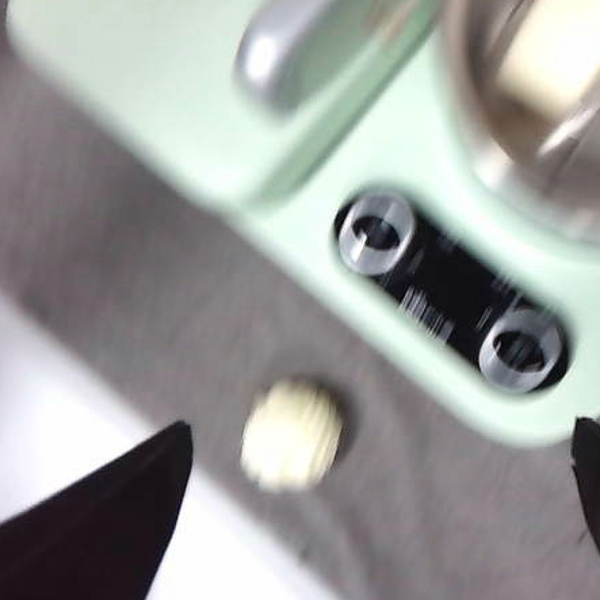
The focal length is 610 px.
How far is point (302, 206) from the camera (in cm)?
30.6
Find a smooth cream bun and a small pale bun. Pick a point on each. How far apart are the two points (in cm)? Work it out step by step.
Smooth cream bun: pixel (574, 31), depth ≈ 22.8 cm
Small pale bun: pixel (291, 435), depth ≈ 33.8 cm
Gap in the image plane ≈ 21.4 cm
Depth gap = 33.8 - 22.8 = 11.0 cm
Distance = √(gap in the image plane² + depth gap²) = √(21.4² + 11.0²) = 24.1 cm
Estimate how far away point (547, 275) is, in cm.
29.0
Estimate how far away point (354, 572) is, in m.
0.359
